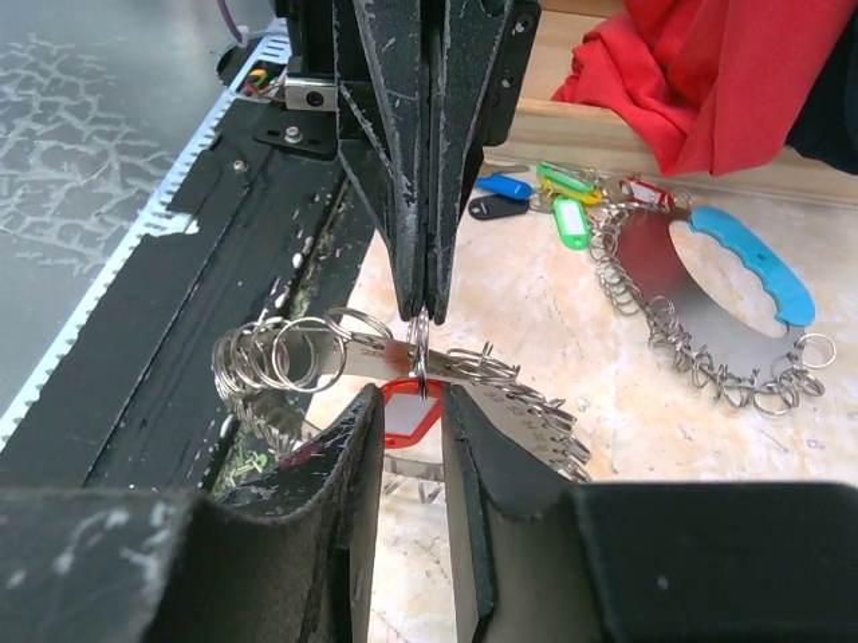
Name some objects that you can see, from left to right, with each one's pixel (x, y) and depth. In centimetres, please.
- wooden tray: [543, 129], 40.2 cm
- green key tag: [567, 180], 41.1 cm
- green key tag: [569, 213], 39.9 cm
- yellow key tag: [594, 197], 41.0 cm
- metal ring: [683, 200], 41.6 cm
- red cloth: [719, 87], 31.9 cm
- metal ring: [790, 395], 33.7 cm
- metal ring: [809, 385], 33.9 cm

